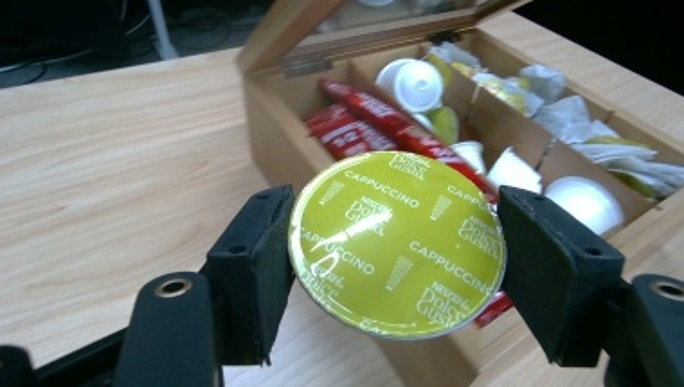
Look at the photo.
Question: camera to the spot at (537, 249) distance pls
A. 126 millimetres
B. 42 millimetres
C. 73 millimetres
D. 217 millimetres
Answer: C

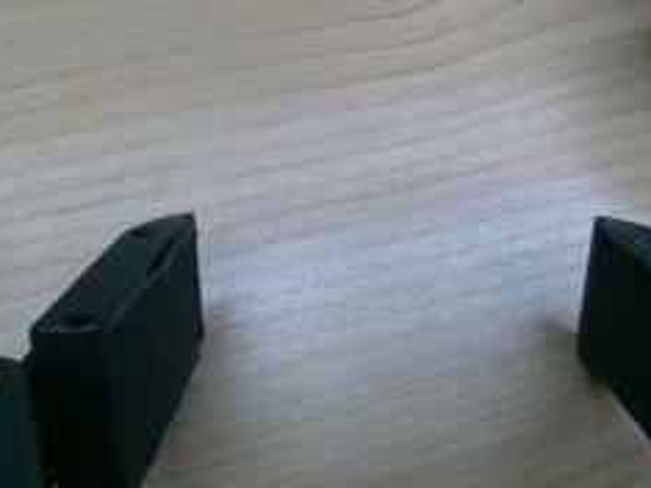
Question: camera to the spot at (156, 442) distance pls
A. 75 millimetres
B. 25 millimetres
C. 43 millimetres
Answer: A

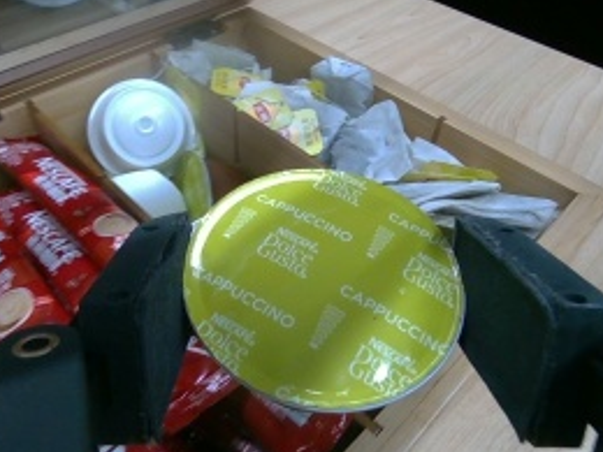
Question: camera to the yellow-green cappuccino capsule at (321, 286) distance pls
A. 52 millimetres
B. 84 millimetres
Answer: B

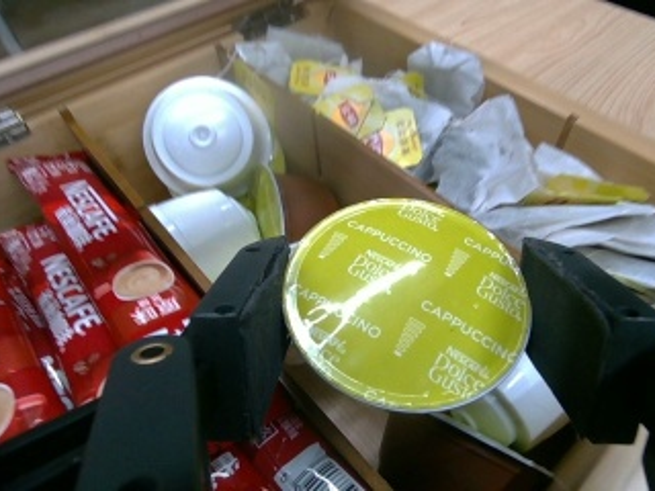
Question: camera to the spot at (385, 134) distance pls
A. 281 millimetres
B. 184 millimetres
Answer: B

